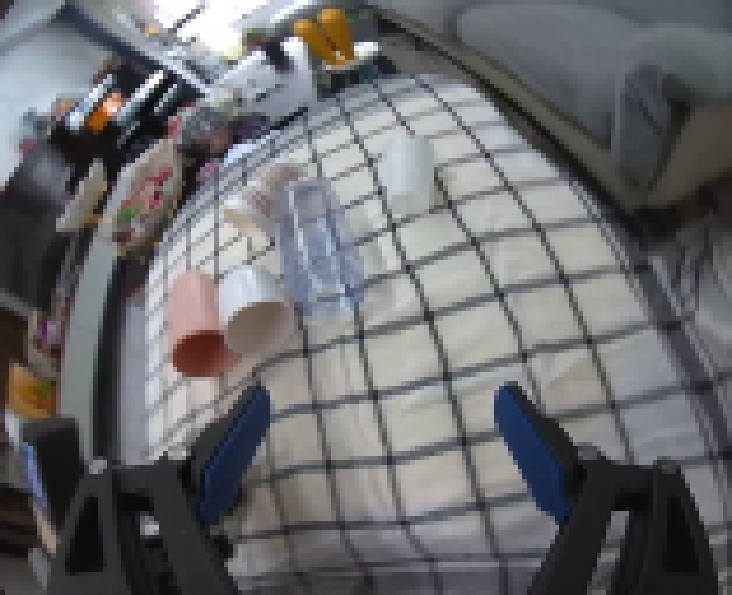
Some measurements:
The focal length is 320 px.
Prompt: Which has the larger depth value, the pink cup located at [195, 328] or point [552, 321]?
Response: pink cup located at [195, 328]

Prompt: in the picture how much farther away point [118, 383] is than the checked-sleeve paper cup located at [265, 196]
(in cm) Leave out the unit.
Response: 94.8

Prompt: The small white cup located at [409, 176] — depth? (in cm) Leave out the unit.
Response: 26.6

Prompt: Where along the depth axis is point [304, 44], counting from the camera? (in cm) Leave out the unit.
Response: 98.6

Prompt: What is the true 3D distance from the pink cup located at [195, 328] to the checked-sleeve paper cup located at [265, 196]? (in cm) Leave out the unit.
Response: 15.4

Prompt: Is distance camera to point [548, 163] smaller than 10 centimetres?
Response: no

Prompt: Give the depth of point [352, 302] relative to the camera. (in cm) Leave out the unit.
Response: 26.9

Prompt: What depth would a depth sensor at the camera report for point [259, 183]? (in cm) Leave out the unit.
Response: 32.0

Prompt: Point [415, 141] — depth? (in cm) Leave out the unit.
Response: 27.0

